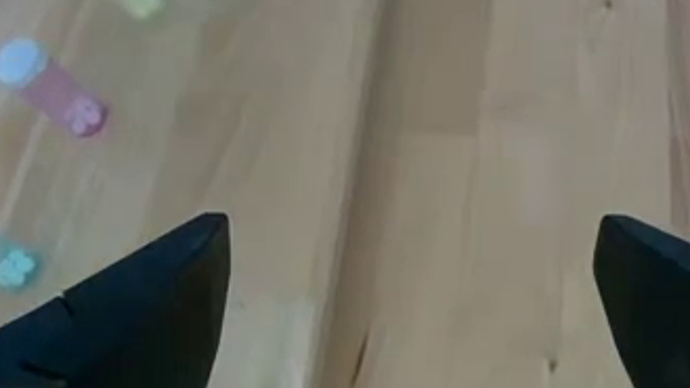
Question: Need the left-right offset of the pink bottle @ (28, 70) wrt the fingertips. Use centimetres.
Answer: left 16.6 centimetres

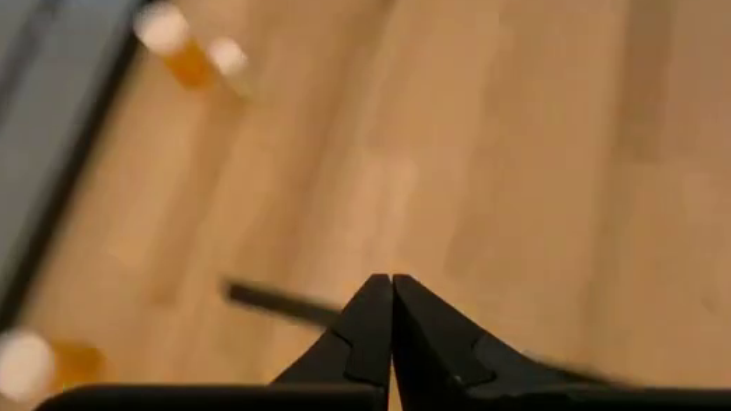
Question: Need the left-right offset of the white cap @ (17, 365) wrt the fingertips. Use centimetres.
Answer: left 25.2 centimetres

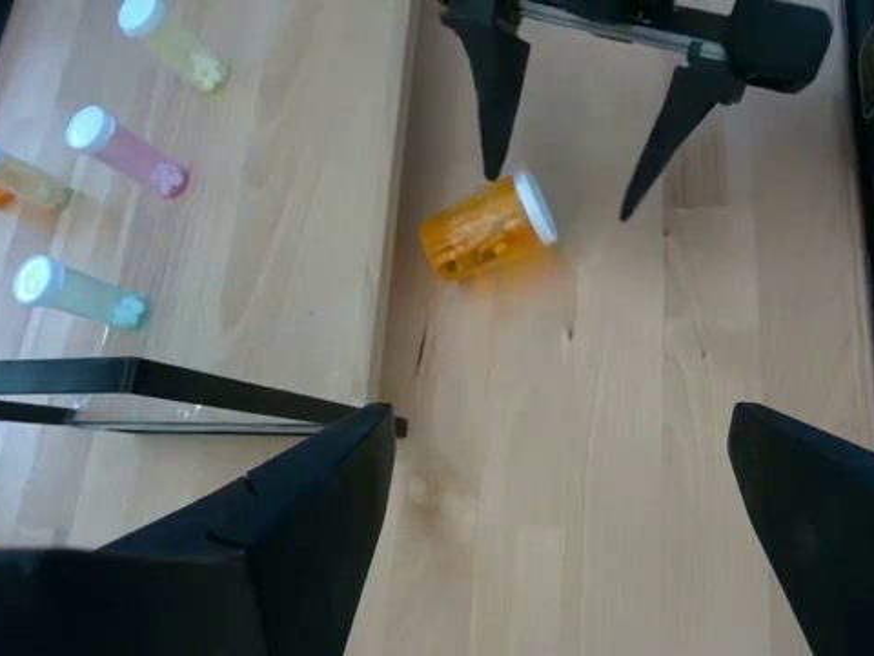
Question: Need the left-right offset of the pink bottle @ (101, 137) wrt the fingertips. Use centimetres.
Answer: left 23.4 centimetres

